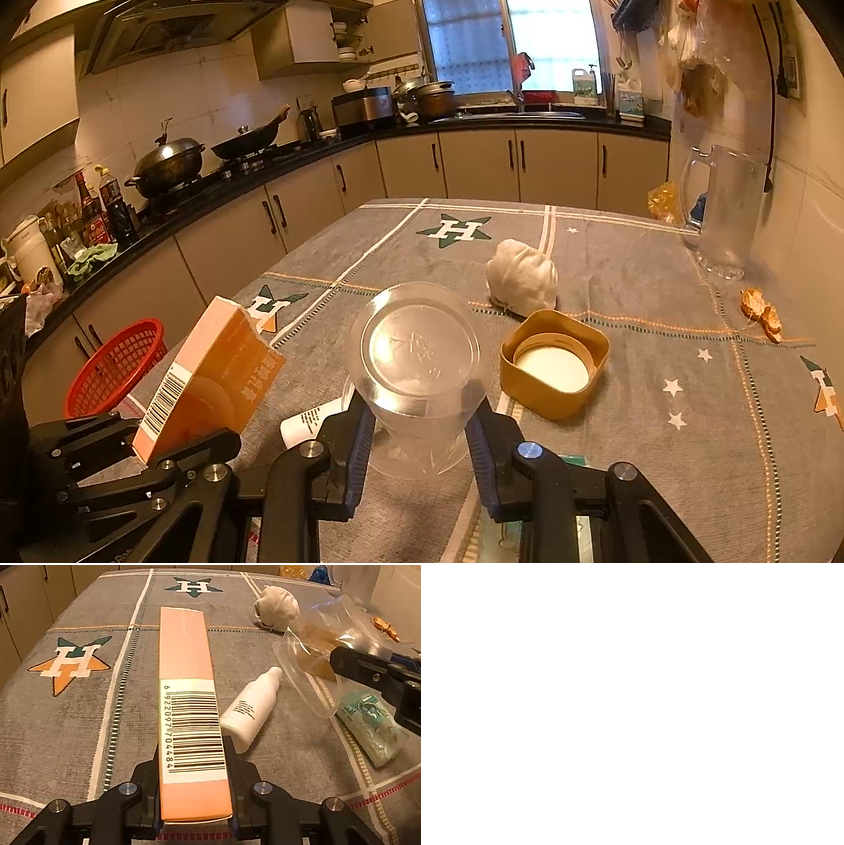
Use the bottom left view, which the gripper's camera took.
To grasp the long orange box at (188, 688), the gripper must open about 2.3 cm.
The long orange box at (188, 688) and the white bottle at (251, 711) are 8.3 cm apart.
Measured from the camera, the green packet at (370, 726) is 16.2 cm away.
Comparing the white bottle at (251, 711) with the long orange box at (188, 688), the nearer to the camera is the long orange box.
